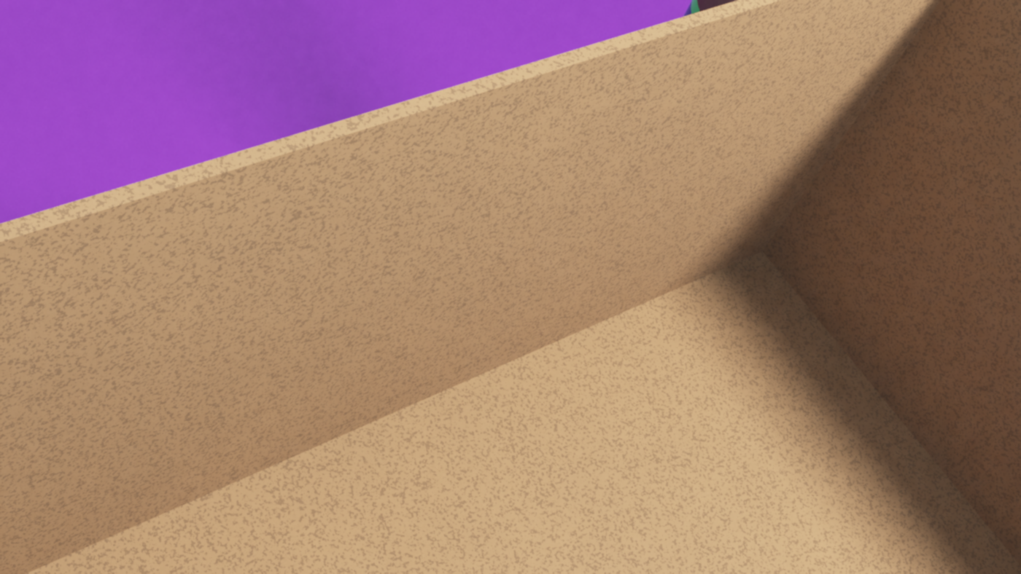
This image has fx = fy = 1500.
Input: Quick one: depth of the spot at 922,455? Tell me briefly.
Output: I'd estimate 73.0cm.
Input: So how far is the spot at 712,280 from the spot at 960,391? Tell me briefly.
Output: Somewhere around 13.2cm.
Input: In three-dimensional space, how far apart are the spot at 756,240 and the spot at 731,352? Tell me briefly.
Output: ~6.4cm
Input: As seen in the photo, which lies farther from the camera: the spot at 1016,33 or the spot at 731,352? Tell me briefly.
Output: The spot at 731,352 is further away.
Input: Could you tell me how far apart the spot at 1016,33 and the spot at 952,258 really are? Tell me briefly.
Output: About 11.3cm, straight-line.
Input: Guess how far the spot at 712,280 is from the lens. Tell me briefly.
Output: Close to 75.6cm.
